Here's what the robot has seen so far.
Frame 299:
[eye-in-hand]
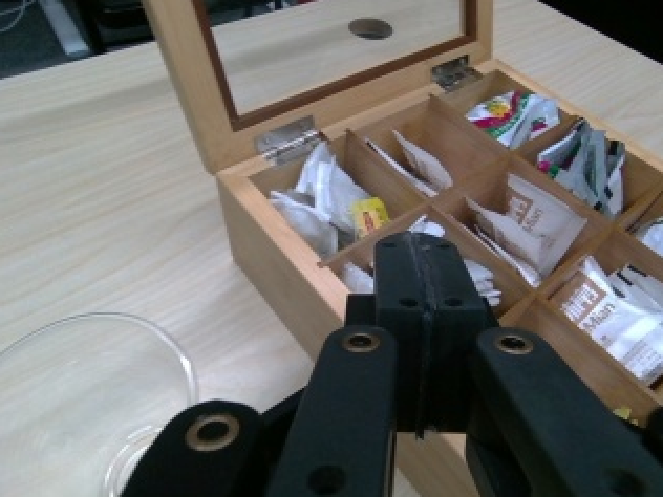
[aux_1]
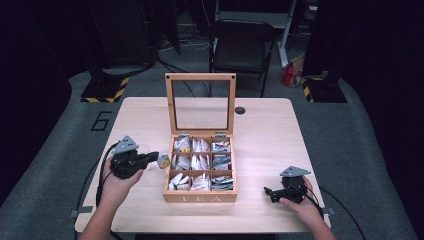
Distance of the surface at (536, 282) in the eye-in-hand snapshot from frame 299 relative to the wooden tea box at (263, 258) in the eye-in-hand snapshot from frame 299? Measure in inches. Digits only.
5.8
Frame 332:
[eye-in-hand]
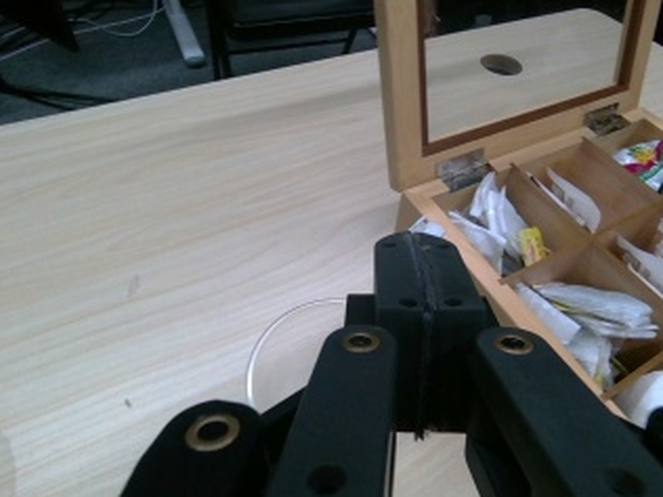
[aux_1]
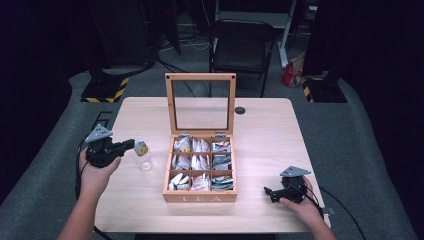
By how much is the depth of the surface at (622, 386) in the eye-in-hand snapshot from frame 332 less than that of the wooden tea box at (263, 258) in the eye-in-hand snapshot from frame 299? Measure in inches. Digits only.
2.1
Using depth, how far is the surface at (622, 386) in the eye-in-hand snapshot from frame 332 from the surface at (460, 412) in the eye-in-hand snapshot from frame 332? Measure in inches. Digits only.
6.1
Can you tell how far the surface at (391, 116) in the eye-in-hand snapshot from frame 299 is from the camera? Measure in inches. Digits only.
11.1
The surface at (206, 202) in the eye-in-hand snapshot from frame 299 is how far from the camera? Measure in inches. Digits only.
13.1
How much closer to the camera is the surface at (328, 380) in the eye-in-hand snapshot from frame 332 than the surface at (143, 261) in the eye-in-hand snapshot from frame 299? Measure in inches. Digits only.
9.3
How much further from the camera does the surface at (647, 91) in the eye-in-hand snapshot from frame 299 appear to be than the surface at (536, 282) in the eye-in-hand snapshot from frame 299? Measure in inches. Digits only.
8.4
